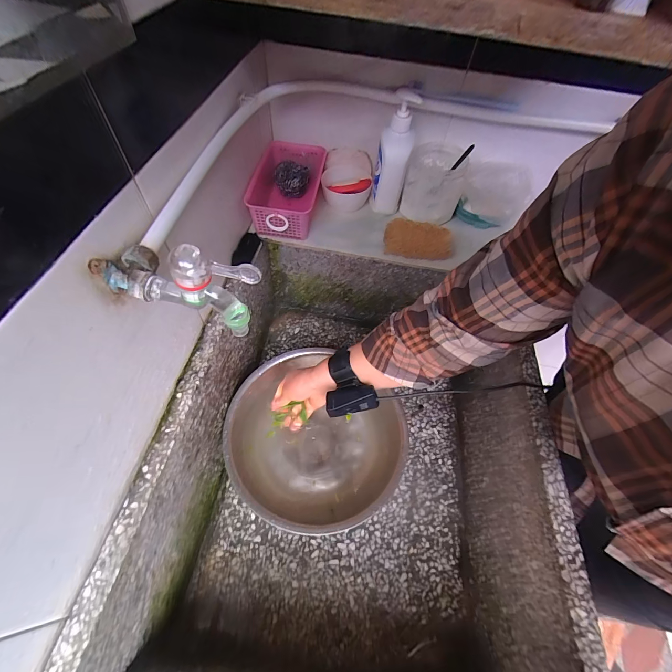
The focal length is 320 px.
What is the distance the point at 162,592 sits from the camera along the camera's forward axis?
1.284 feet

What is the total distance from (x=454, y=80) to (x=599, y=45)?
0.24 m

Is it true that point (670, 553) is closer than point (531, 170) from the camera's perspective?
Yes

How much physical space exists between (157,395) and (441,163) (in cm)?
61.3

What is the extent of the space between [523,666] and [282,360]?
0.49 m

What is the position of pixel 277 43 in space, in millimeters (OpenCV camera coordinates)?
(-86, -434, 469)

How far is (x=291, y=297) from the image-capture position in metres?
0.71

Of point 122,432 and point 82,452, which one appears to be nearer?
point 82,452

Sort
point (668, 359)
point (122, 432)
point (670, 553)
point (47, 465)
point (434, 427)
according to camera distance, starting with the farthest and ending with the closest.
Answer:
point (434, 427), point (122, 432), point (47, 465), point (670, 553), point (668, 359)

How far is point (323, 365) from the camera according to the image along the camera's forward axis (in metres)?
0.47

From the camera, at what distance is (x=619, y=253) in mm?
195

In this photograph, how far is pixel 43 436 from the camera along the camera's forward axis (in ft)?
0.77

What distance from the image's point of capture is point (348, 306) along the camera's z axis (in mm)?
704

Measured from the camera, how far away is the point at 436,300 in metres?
0.36

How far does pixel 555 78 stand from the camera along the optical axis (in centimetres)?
49.0

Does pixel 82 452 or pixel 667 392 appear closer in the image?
pixel 667 392

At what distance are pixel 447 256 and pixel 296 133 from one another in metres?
0.34

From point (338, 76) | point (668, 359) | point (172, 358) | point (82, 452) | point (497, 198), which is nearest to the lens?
point (668, 359)

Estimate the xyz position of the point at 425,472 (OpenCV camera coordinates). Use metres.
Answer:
(0.161, 0.245, 0.567)

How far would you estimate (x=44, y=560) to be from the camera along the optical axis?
25.4 centimetres

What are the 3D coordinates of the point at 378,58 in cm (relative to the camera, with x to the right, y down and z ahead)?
(6.3, -41.5, 47.1)

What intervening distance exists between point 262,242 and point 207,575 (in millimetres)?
533

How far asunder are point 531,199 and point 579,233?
1.295ft
